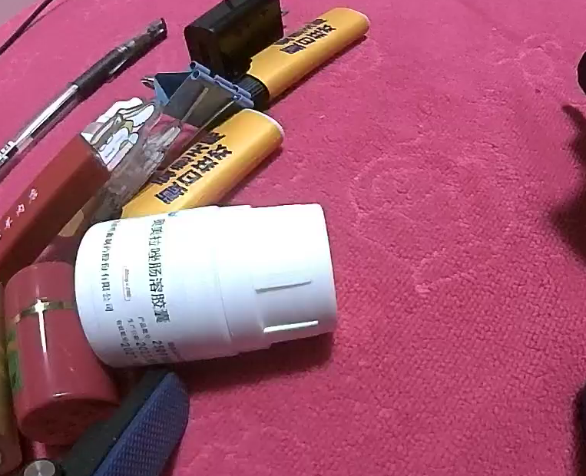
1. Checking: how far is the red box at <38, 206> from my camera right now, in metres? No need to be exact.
About 0.13 m
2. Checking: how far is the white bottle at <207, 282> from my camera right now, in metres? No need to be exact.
About 0.10 m
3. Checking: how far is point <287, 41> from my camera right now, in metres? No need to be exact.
About 0.19 m
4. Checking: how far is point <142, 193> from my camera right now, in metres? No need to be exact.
About 0.15 m
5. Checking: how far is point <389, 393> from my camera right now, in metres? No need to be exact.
About 0.11 m
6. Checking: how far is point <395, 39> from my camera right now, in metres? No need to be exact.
About 0.20 m
